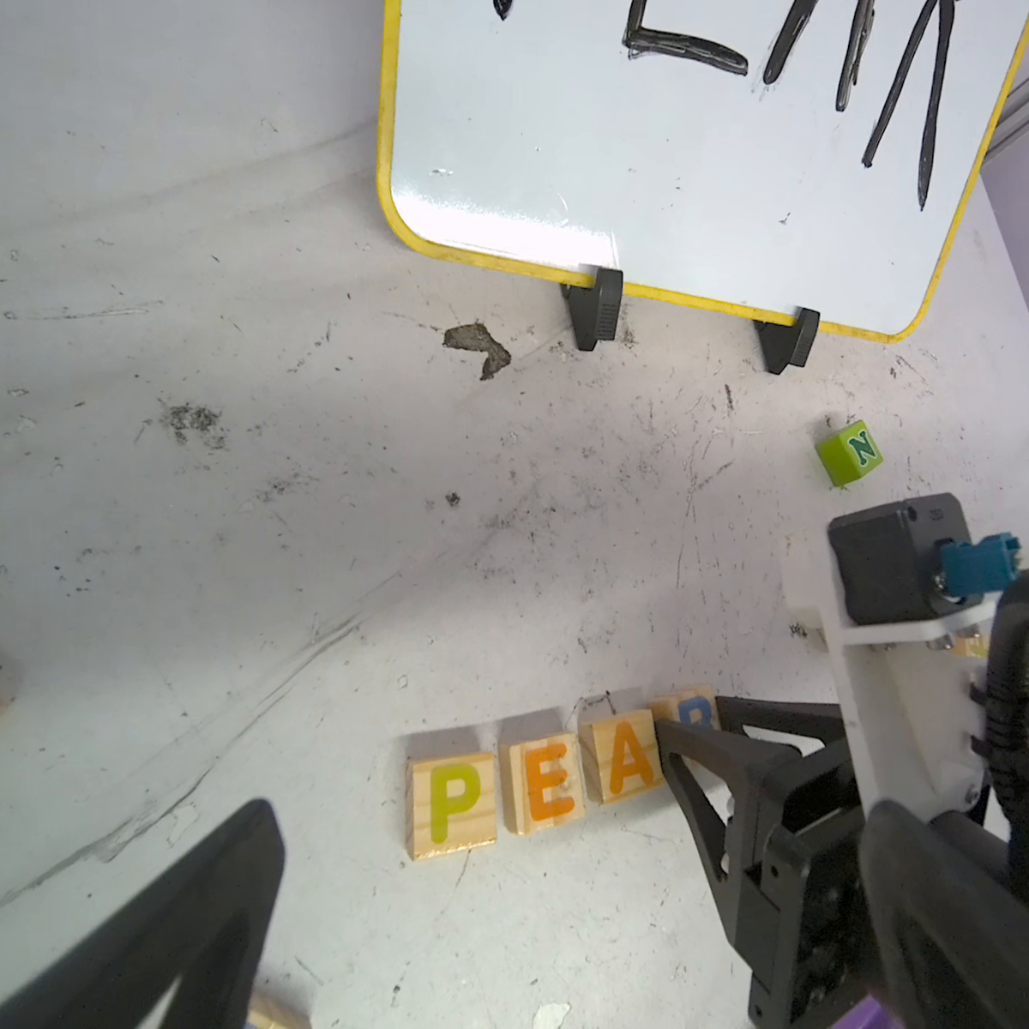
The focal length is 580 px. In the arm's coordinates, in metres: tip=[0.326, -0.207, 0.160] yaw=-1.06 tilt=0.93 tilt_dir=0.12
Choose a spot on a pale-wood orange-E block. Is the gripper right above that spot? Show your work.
Pale-wood orange-E block: pixel (544, 766)
Where the gripper would land: (414, 787)
Gap right in the picture: about 0.049 m
Gap up in the picture: about 0.006 m
Picture right, in the arm's axes = (cos(yaw), sin(yaw)) = (cos(-1.06), sin(-1.06)) = (0.489, -0.872)
Picture up, in the arm's axes = (-sin(yaw), cos(yaw)) = (0.872, 0.489)
Move = gap right * picture right + gap up * picture up = 0.049 * (0.489, -0.872) + 0.006 * (0.872, 0.489) = (0.029, -0.040) m
Target = tip + move = (0.326, -0.207) + (0.029, -0.040) = (0.355, -0.247) m
Distance to move = sqrt(0.029^2 + (-0.040)^2) = 0.049 m
Lined up (within 0.02 m)? 0.049 >= 0.02, so no
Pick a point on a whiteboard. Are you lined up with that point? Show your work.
Whiteboard: pixel (567, 159)
Where the gripper would land: (414, 787)
Gap right in the picture: about 0.034 m
Gap up in the picture: about 0.245 m
Picture right, in the arm's axes = (cos(yaw), sin(yaw)) = (cos(-1.06), sin(-1.06)) = (0.489, -0.872)
Picture up, in the arm's axes = (-sin(yaw), cos(yaw)) = (0.872, 0.489)
Move = gap right * picture right + gap up * picture up = 0.034 * (0.489, -0.872) + 0.245 * (0.872, 0.489) = (0.230, 0.090) m
Target = tip + move = (0.326, -0.207) + (0.230, 0.090) = (0.556, -0.117) m
Distance to move = sqrt(0.230^2 + 0.090^2) = 0.247 m
Lined up (within 0.02 m)? 0.247 >= 0.02, so no
